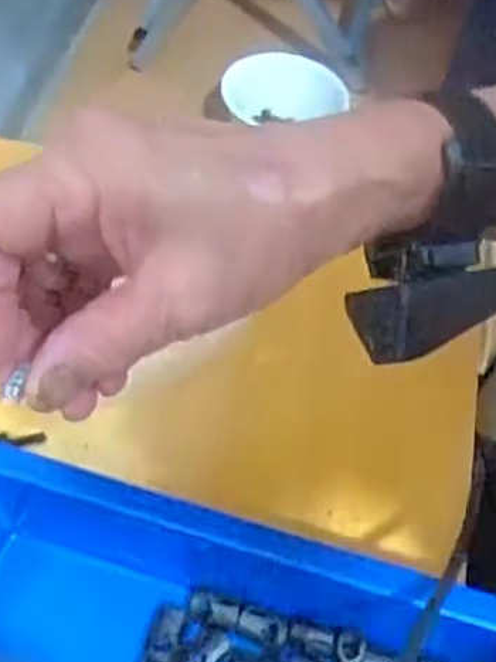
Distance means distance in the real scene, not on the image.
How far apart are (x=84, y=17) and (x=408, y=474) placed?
1.018 m

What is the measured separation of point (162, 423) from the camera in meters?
0.454

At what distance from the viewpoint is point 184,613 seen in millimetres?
354

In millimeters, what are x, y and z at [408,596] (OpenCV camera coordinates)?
(57, 92, 312)

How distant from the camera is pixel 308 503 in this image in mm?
451

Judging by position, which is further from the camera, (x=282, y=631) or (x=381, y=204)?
(x=282, y=631)

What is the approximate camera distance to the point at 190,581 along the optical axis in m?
0.369

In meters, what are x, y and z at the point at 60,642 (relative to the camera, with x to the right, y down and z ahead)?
(-0.075, 0.123, 0.362)

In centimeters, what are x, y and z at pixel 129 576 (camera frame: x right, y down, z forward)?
(-4.9, 10.1, 37.2)

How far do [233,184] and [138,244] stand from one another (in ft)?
0.109

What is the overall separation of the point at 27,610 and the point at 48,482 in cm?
6.3

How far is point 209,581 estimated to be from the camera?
1.211 ft

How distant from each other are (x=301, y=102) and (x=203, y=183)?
970 mm

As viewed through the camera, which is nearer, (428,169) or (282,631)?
(428,169)

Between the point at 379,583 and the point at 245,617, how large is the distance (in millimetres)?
67

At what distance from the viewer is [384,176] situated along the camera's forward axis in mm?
279

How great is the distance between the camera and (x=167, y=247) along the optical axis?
24.9 cm

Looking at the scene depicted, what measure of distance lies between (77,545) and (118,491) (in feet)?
0.178

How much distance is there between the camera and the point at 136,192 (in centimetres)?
24.4

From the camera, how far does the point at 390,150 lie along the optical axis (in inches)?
11.09
